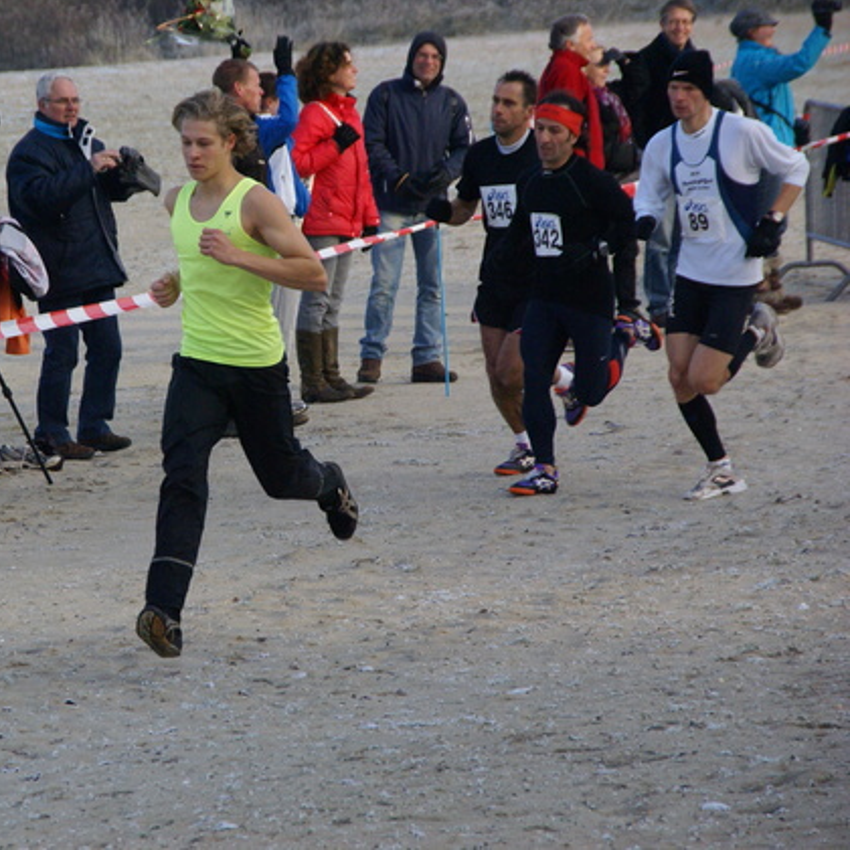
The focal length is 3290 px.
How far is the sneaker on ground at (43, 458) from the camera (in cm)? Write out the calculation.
Endpoints: (22, 454), (61, 468)
Physical size: about 24.0 cm
Apparent size = sqrt((61 - 22)^2 + (468 - 454)^2) = 41 px
Distance from the camera = focal length * physical size / apparent size = 3290 * 24.0 / 41 = 1925.9 cm
